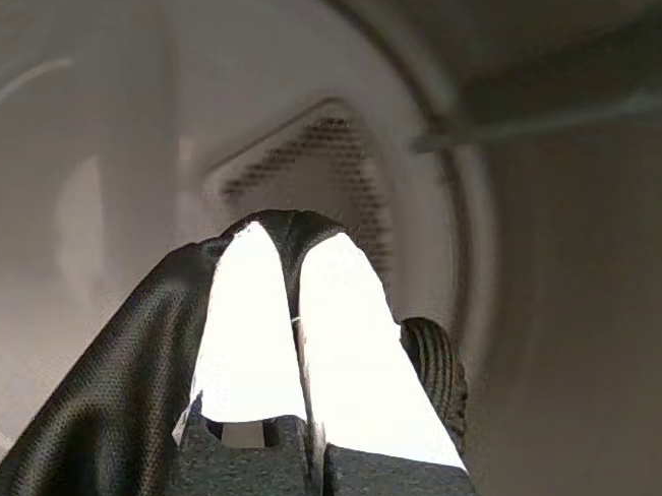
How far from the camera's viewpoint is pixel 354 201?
2.036 feet

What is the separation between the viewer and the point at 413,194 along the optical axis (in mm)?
648

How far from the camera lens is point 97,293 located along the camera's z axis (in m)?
0.604

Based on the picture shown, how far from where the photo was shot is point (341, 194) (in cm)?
60.9
